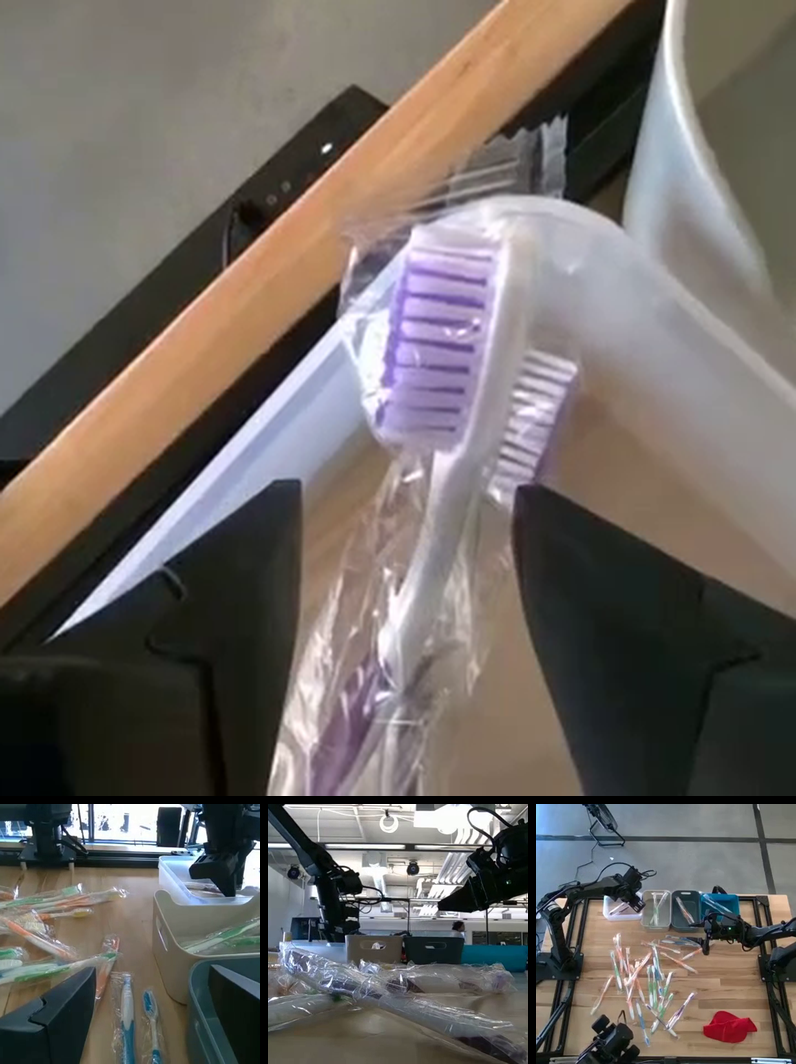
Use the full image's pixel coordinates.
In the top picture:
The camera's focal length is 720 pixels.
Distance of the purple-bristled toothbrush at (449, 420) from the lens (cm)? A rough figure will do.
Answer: Estimated at 9 centimetres.
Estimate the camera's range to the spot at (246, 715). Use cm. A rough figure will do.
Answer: 7 centimetres or so.
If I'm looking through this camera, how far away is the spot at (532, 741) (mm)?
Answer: The camera is 149 millimetres from the spot at (532, 741).
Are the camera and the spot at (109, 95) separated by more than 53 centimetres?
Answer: Yes.
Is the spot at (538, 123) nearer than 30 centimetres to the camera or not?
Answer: Yes.
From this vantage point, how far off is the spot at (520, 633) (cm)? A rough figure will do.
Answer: 15 centimetres.
